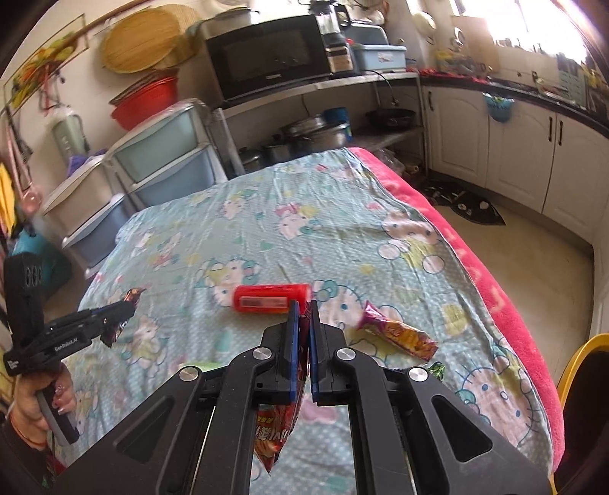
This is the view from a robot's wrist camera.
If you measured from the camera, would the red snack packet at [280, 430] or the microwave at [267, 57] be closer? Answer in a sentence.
Between the red snack packet at [280, 430] and the microwave at [267, 57], the one more in the foreground is the red snack packet.
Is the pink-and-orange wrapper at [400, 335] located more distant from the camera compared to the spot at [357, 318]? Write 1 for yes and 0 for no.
0
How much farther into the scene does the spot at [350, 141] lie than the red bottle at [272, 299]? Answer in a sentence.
Along the optical axis, the spot at [350, 141] is offset behind the red bottle at [272, 299] by 881 millimeters.
